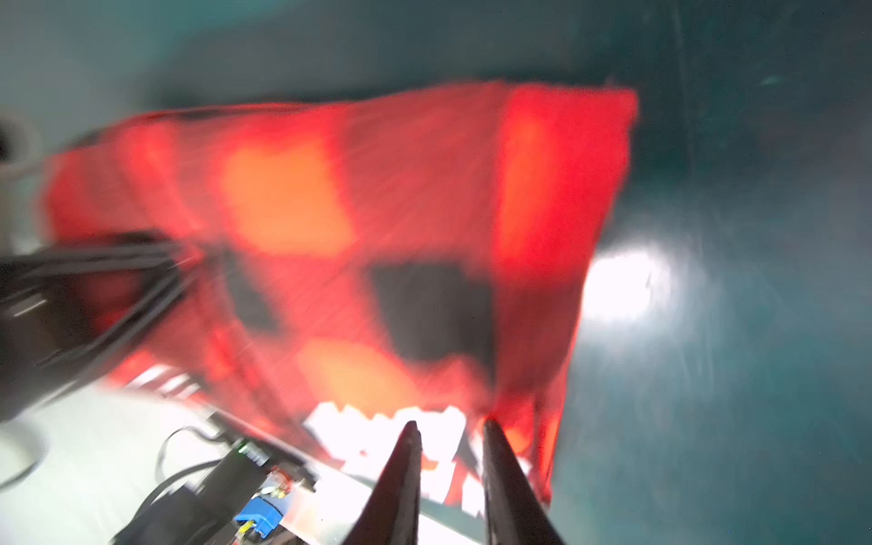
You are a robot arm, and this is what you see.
| forward reach from the jaw tips to the cloth at [353, 212] | 3.9 cm |
| the cloth at [353, 212] in-plane end effector correction | left by 2.8 cm / up by 5.6 cm |
